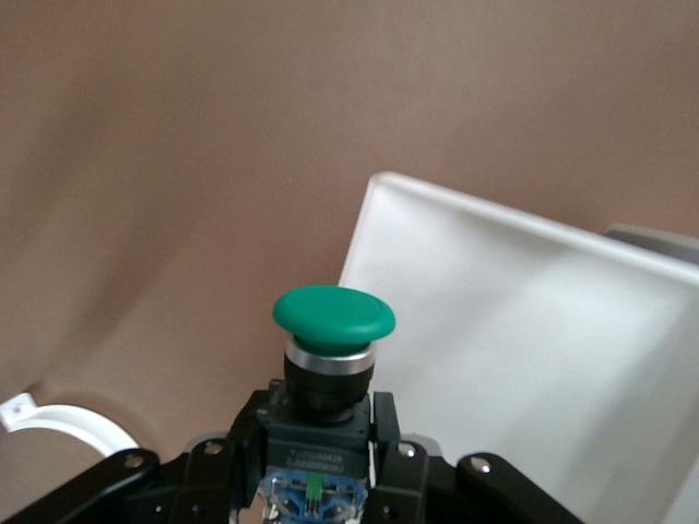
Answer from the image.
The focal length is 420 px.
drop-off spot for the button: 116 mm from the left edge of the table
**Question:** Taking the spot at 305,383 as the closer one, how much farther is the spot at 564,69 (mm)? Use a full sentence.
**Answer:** Behind the spot at 305,383, at a greater camera distance, sits the spot at 564,69, by 142 mm.

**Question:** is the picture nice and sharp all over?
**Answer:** no, it's a bit soft and grainy, especially across the brown background.

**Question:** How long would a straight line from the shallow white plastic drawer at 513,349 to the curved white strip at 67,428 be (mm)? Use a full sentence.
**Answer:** distance from the shallow white plastic drawer at 513,349 to the curved white strip at 67,428 is roughly 373 mm

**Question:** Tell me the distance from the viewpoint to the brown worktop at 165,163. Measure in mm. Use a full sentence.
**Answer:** The depth of the brown worktop at 165,163 is 321 mm.

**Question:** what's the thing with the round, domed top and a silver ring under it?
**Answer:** a green push button

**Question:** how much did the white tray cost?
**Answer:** i can't tell the tray's price from a photo.

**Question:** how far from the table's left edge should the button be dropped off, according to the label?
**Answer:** the label says it should go 116 mm from the left edge.

